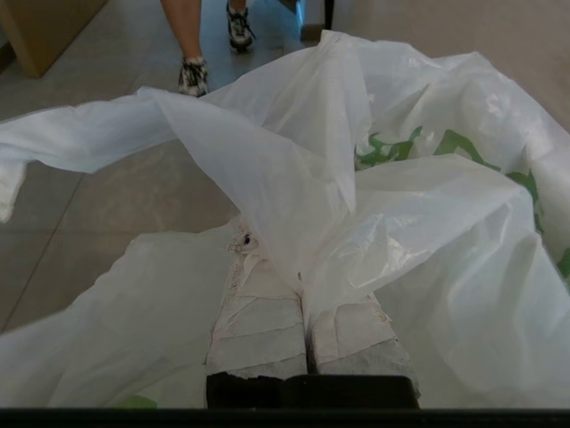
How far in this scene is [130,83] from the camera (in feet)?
4.911

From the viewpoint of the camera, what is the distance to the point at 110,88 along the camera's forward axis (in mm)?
1474

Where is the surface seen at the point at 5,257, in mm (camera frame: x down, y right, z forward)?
(108, -695, 895)

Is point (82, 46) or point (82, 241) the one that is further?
point (82, 46)

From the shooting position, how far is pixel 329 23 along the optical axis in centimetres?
169.4

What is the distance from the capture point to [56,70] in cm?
156.7

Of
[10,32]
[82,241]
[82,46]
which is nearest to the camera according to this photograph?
[82,241]

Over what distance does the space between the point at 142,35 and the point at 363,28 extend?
3.444ft

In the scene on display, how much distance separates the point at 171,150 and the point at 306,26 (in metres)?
0.971

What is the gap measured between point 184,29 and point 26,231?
0.846m

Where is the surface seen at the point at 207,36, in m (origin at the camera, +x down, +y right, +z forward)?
(-0.856, -0.376, 1.825)

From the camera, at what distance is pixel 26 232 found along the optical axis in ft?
3.122

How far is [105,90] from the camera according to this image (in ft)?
4.787

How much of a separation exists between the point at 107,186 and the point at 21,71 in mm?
932

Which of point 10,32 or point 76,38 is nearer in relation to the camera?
point 10,32

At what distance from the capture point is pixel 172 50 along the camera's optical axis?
171.3 centimetres

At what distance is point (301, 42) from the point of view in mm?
1785

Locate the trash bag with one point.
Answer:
(407, 238)
